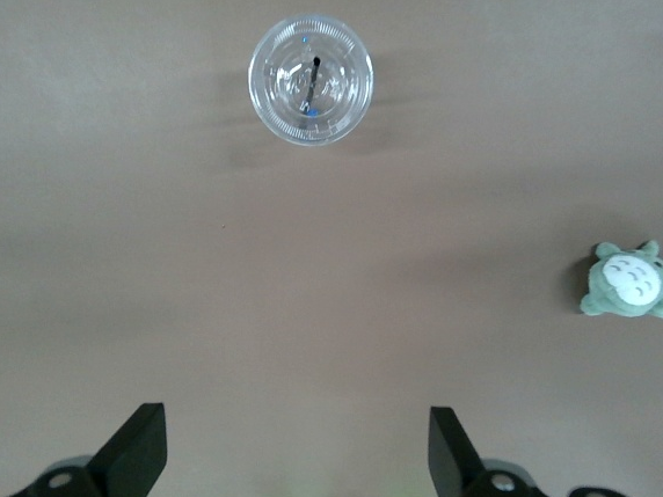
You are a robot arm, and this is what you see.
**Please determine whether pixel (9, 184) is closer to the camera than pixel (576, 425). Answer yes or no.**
yes

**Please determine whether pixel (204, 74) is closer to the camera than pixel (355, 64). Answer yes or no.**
no

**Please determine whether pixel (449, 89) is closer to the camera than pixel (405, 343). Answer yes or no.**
yes

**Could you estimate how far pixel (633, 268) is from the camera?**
51.2 cm

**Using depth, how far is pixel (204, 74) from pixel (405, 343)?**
40.0 cm

